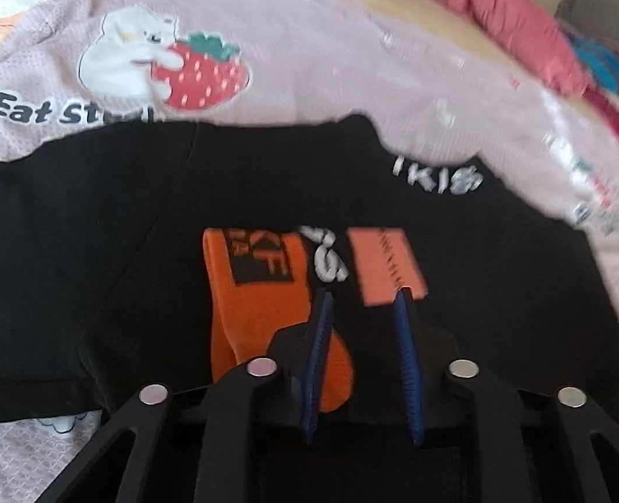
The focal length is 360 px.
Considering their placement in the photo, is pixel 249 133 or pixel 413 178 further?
pixel 413 178

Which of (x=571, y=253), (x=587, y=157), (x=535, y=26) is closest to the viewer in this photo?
(x=571, y=253)

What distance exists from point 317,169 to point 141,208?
111 mm

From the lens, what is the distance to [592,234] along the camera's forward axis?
33.1 centimetres

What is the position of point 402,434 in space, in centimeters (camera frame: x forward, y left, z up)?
(14.7, -4.0, -8.7)

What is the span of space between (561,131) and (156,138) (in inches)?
25.08

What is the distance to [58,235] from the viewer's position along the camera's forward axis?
137 mm

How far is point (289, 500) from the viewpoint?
116 millimetres

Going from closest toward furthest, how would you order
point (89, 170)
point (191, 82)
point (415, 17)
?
point (89, 170), point (191, 82), point (415, 17)

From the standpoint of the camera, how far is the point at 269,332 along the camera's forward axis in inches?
6.01

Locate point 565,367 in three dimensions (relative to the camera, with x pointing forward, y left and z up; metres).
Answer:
(0.197, -0.177, -0.089)

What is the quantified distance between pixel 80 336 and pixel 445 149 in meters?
0.317

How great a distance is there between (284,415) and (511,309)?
201mm

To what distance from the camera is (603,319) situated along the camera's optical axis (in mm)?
234

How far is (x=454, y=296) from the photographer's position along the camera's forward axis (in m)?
0.205

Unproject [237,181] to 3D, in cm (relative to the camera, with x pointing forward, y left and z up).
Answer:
(19.2, 4.0, 3.8)

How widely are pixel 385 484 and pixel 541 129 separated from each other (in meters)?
0.555

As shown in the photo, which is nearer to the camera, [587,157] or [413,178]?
[413,178]

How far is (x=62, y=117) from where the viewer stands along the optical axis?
0.181m

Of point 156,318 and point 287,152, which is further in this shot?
point 287,152

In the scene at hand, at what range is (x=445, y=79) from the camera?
418mm

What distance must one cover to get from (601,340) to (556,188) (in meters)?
0.214

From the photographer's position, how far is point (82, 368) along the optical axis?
0.355ft
